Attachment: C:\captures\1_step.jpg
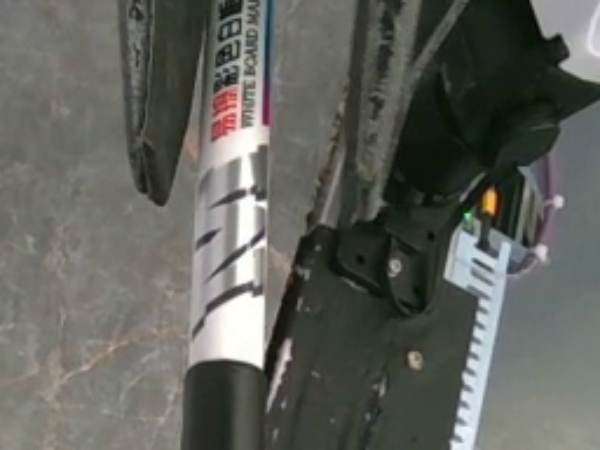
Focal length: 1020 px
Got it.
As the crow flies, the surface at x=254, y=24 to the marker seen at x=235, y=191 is 2.8 centimetres.
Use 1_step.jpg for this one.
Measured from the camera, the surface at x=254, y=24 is 15.6 centimetres away.
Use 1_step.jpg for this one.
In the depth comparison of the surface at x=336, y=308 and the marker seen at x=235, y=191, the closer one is the marker seen at x=235, y=191.
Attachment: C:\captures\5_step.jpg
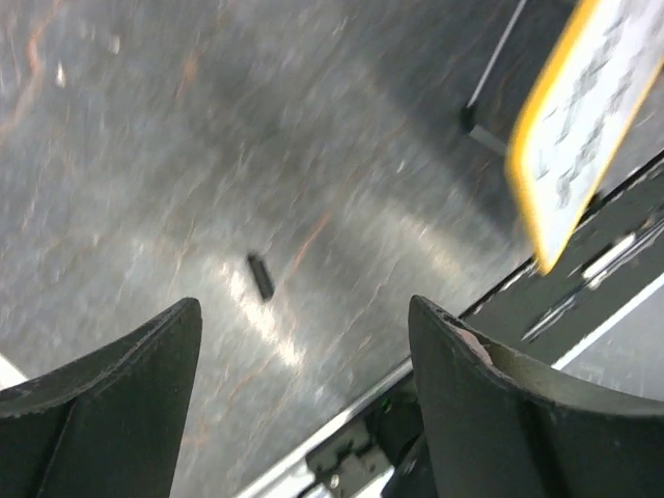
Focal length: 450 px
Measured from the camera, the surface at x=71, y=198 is 34.7 centimetres away.
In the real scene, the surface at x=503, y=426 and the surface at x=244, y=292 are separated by 33.8 centimetres, point to point.
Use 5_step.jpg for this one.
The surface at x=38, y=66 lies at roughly 32.4 centimetres from the camera.
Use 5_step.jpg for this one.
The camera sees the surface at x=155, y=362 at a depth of 10.3 centimetres.
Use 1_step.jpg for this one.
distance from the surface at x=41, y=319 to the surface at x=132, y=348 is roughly 4.8 centimetres
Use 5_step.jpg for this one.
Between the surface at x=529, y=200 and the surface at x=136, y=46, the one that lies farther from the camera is the surface at x=136, y=46.
